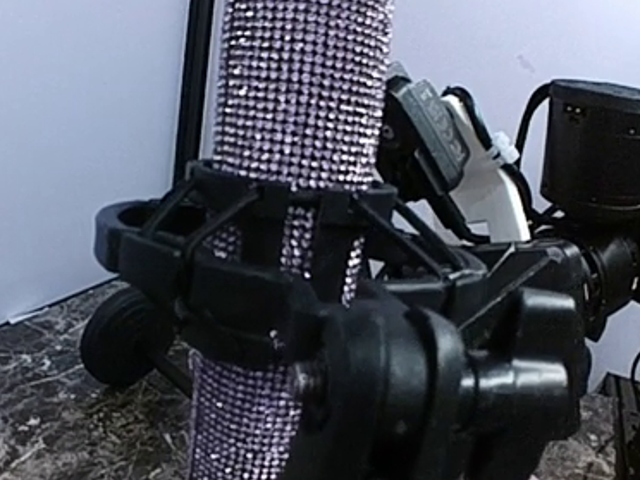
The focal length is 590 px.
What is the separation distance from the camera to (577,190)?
26.8 cm

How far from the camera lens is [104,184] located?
2.635ft

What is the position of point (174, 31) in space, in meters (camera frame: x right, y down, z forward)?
(-0.220, -0.329, 0.869)

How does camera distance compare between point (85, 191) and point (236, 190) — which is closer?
point (236, 190)

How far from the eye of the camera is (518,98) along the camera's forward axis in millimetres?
759

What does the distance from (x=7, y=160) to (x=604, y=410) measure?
79.9 centimetres

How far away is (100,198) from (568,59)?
2.224 feet

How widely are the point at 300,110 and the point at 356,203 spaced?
2.5cm

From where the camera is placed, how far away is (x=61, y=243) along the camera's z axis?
2.440 feet

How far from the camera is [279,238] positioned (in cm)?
13.6

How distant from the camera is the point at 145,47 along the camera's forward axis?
0.81 meters

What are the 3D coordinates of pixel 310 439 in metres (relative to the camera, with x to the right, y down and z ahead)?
(-0.001, 0.024, 0.067)

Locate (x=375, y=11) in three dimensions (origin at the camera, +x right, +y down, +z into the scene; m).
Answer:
(0.015, -0.056, 0.138)

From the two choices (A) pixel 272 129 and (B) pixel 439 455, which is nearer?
(B) pixel 439 455

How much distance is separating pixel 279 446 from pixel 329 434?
0.09m

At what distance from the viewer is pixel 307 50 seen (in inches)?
5.21

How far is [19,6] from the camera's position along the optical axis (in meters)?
0.58

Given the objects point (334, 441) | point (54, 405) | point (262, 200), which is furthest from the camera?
point (54, 405)

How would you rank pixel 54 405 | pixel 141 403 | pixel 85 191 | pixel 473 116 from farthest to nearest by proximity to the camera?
pixel 85 191 → pixel 141 403 → pixel 54 405 → pixel 473 116

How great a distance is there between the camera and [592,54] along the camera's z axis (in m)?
0.70

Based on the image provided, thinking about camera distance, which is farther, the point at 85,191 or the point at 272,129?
the point at 85,191

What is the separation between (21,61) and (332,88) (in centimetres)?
61.4

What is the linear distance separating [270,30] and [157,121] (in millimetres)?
805
